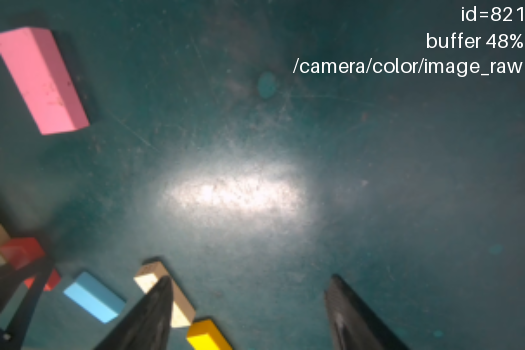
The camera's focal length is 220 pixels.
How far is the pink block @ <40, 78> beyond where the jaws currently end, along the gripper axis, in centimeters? 8.6 cm
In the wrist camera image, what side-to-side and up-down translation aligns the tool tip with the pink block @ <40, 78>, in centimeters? 13.4 cm to the left; 7.4 cm up
